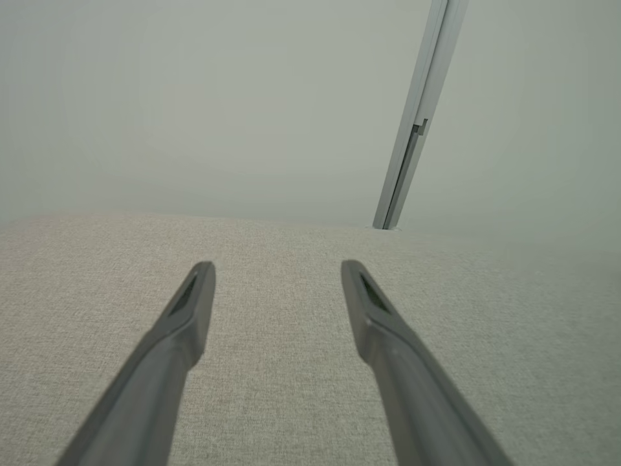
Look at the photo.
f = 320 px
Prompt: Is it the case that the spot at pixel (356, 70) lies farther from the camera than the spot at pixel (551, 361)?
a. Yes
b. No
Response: a

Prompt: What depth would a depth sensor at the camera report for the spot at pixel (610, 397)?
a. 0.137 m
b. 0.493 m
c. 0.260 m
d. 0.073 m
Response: c

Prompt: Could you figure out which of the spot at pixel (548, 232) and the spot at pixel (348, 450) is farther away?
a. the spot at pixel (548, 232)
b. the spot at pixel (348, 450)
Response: a

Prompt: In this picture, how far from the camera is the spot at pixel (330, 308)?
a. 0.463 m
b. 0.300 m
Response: b

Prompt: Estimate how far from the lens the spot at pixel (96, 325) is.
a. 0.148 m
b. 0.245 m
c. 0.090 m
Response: b

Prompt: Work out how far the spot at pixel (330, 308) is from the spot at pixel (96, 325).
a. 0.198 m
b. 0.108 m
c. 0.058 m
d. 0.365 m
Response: a

